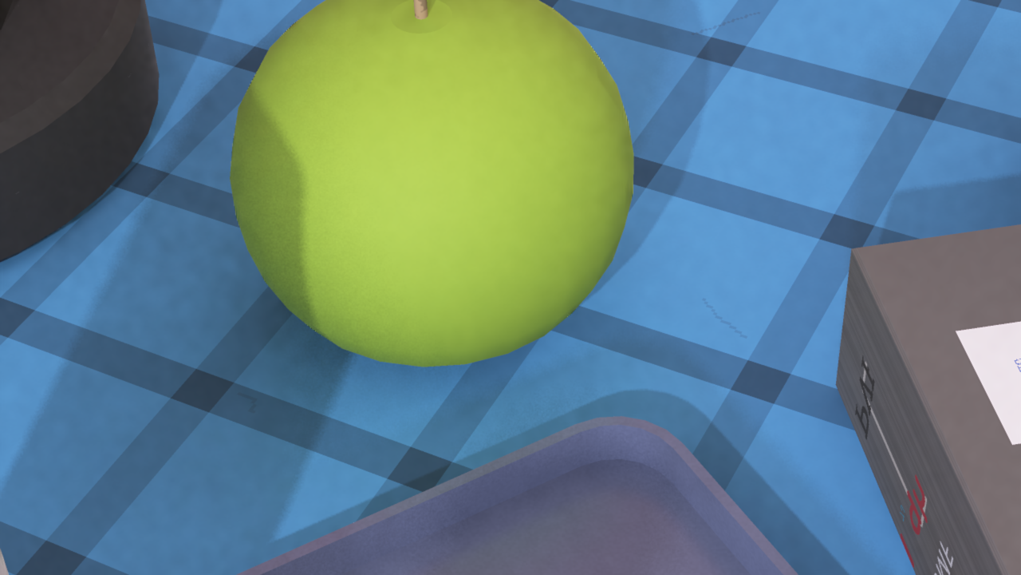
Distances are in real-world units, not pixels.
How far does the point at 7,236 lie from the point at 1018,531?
229mm

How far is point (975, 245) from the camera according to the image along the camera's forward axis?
14.69 inches

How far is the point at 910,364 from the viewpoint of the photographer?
35.0 cm

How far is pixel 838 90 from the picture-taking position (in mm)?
474

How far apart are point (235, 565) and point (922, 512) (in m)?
0.129

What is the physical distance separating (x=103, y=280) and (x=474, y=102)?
11.5cm

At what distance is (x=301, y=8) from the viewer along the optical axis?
1.666 feet

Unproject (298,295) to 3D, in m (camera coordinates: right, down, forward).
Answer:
(-0.041, 0.001, 0.378)

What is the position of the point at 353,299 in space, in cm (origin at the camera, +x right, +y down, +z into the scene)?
(-3.0, 0.2, 36.9)

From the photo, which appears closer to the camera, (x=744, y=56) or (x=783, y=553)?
(x=783, y=553)

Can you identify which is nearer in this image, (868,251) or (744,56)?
(868,251)

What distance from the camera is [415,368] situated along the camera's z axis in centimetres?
40.8

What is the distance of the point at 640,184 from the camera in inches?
17.74

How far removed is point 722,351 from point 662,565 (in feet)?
0.203

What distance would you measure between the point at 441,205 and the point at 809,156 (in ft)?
0.424

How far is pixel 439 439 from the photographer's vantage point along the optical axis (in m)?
0.393

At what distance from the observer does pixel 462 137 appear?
358 mm

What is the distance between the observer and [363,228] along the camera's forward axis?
1.182ft

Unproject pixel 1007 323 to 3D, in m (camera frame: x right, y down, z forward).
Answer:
(0.091, 0.007, 0.357)

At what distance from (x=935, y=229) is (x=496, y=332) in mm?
116
